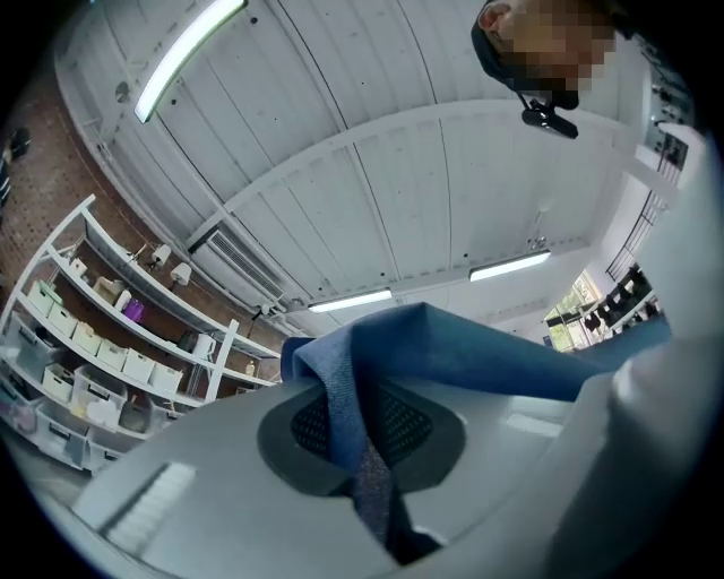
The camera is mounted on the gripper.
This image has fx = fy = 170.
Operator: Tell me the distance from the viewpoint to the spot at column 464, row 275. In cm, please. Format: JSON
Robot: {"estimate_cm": 218.2}
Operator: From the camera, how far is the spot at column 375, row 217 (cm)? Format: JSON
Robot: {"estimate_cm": 175.3}
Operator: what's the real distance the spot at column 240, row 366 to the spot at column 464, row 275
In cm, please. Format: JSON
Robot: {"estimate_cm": 369.7}
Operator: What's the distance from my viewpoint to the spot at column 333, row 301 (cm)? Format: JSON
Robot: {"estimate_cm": 234.3}
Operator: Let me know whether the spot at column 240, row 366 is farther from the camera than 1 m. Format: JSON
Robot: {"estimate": true}
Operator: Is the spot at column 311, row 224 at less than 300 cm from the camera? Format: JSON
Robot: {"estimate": true}
